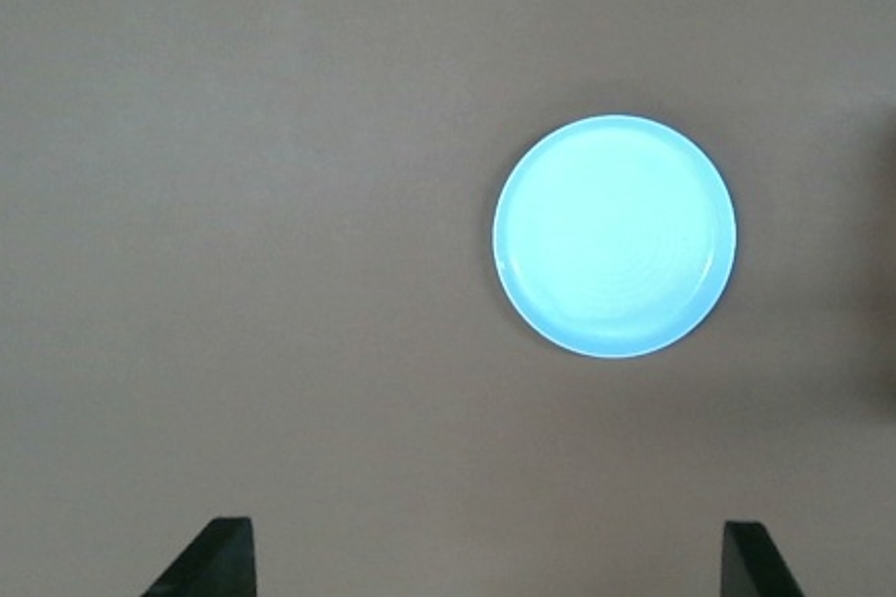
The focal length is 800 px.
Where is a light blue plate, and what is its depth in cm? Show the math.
Position in the image: (616, 220)
Endpoints: (493, 235), (735, 235)
Span in pixels = 735 - 493 = 242 px
Physical span: about 18.6 cm
Distance = focal length * physical span / span in pixels = 800 * 18.6 / 242 = 61.5 cm
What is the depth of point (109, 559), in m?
0.646
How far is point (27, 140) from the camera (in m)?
0.619
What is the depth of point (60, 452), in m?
0.639
